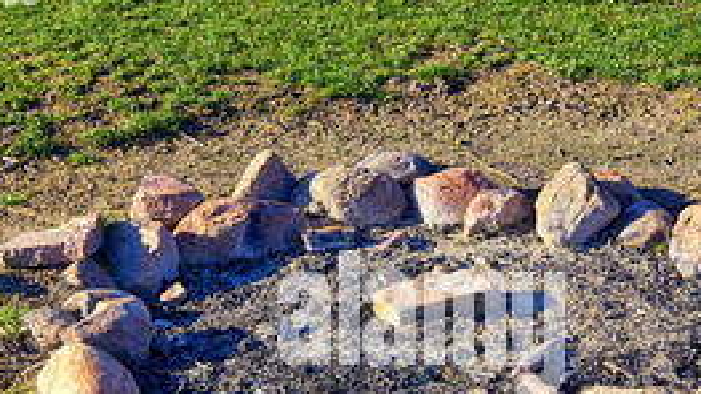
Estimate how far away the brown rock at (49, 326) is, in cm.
678.9
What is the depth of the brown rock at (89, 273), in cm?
731.2
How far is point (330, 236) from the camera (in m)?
7.613
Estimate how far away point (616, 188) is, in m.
7.875
